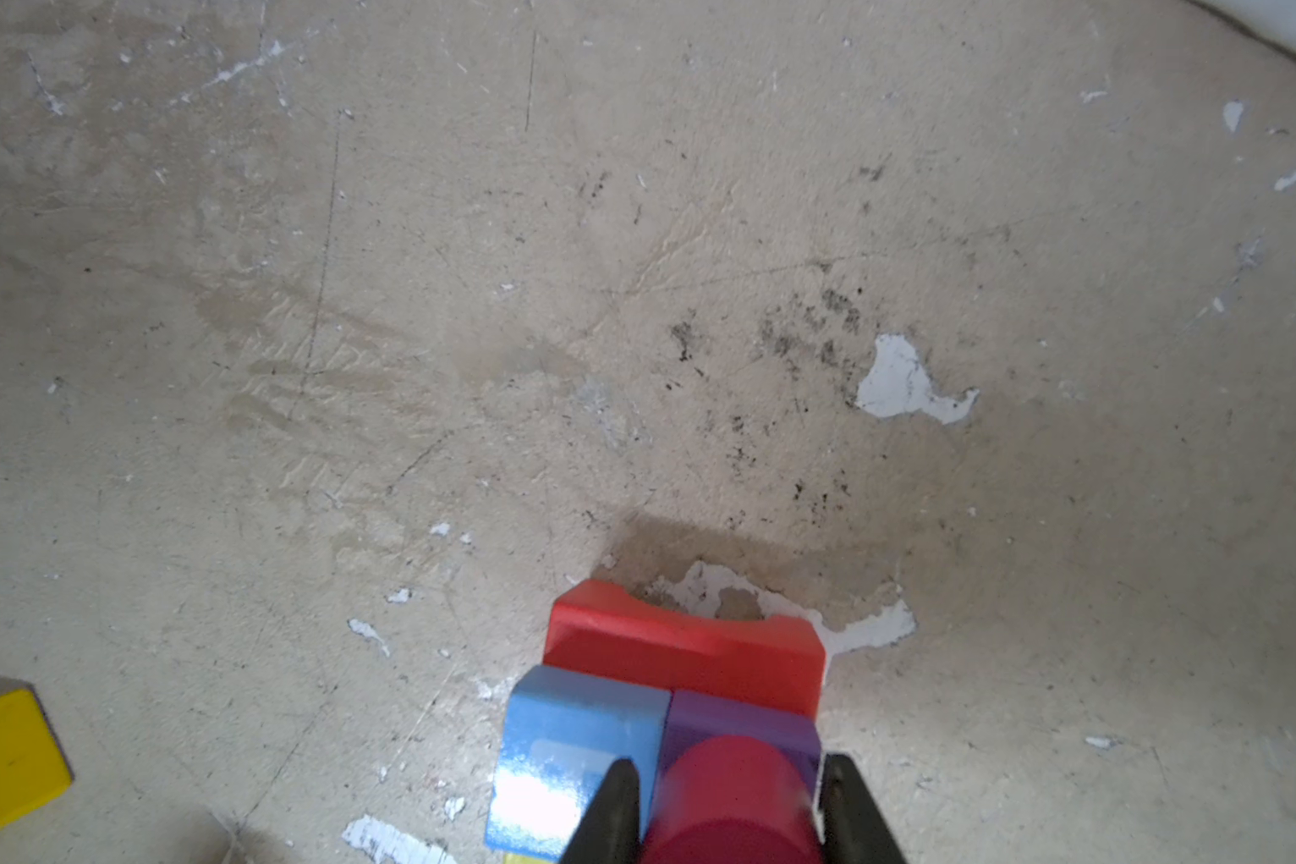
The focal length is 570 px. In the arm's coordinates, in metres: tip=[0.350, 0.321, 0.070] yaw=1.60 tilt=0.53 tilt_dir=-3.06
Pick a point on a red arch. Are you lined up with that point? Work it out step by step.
Red arch: at (683, 646)
Spot straight below the gripper: (715, 795)
Error right in the image: about -0.008 m
Error up in the image: about 0.017 m
Image right, in the arm's axes = (cos(yaw), sin(yaw)) = (cos(1.60), sin(1.60)) = (-0.029, 1.000)
Image up, in the arm's axes = (-sin(yaw), cos(yaw)) = (-1.000, -0.029)
Move = error right * image right + error up * image up = -0.008 * (-0.029, 1.000) + 0.017 * (-1.000, -0.029) = (-0.017, -0.008) m
Goal = tip + move = (0.350, 0.321) + (-0.017, -0.008) = (0.333, 0.313) m
Length of the move = sqrt((-0.017)^2 + (-0.008)^2) = 0.019 m
Lined up (within 0.02 m)? 0.019 < 0.02, so yes
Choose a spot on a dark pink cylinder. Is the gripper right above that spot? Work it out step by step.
Dark pink cylinder: at (733, 862)
Spot straight below the gripper: (715, 795)
Error right in the image: about 0.003 m
Error up in the image: about 0.003 m
Image right, in the arm's axes = (cos(yaw), sin(yaw)) = (cos(1.60), sin(1.60)) = (-0.029, 1.000)
Image up, in the arm's axes = (-sin(yaw), cos(yaw)) = (-1.000, -0.029)
Move = error right * image right + error up * image up = 0.003 * (-0.029, 1.000) + 0.003 * (-1.000, -0.029) = (-0.003, 0.003) m
Goal = tip + move = (0.350, 0.321) + (-0.003, 0.003) = (0.347, 0.324) m
Length of the move = sqrt((-0.003)^2 + 0.003^2) = 0.004 m
Lined up (within 0.02 m)? 0.004 < 0.02, so yes
